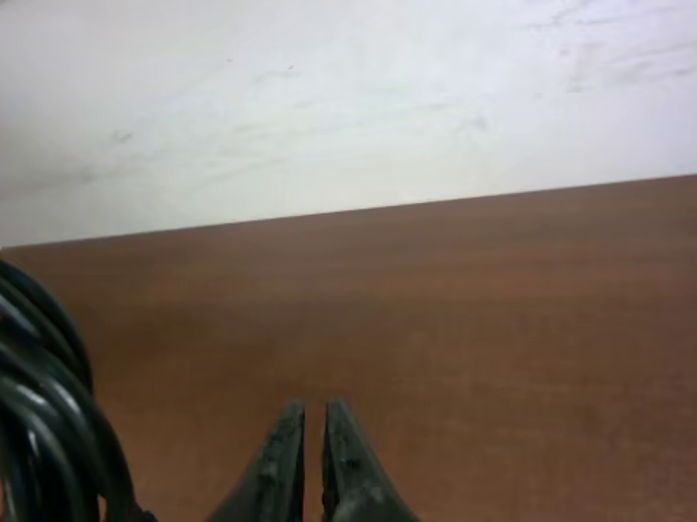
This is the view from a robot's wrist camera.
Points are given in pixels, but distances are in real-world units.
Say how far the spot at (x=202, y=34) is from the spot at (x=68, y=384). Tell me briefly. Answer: I get 19.0 inches.
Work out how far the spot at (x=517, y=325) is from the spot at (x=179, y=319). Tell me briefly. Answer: I'd say 15.6 inches.
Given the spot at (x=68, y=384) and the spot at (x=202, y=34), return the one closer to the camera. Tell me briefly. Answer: The spot at (x=68, y=384) is the nearer one.
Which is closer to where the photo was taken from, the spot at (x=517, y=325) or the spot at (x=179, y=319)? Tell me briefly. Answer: Should be the spot at (x=517, y=325).
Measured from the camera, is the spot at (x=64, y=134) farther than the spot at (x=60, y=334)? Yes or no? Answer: Yes
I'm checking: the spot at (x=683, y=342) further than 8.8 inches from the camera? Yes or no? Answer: Yes
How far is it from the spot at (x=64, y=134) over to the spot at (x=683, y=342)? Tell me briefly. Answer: It comes to 29.5 inches.
